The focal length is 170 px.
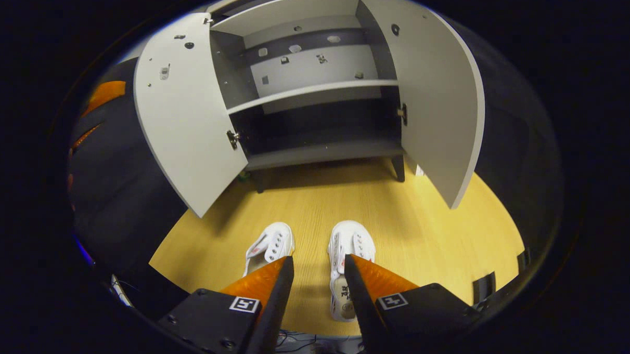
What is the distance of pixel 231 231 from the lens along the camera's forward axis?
0.425 meters

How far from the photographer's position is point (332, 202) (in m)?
0.453

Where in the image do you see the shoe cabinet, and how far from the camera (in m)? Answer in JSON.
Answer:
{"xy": [312, 87], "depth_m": 0.343}

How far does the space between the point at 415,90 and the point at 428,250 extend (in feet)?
1.211

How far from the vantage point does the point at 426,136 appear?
0.850 feet

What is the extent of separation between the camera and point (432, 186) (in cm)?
41.4

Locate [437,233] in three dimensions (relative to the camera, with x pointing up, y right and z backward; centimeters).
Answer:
(-14.2, 28.0, -28.4)

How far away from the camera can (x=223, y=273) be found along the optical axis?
300 millimetres

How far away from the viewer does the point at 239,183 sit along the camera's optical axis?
0.654m

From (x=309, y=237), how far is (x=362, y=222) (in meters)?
0.131

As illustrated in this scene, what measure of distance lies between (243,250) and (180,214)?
0.932m

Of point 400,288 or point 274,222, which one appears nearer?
point 400,288

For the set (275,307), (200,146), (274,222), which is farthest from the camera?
(274,222)

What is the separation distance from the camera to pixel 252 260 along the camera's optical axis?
0.837 feet

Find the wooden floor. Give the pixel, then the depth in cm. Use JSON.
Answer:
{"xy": [395, 211], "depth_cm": 37.4}

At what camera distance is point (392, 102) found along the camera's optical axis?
433 millimetres

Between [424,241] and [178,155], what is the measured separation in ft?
1.798

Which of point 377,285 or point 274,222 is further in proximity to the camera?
point 274,222

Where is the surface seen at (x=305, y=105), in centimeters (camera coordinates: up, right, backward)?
(33.7, -3.8, -63.3)
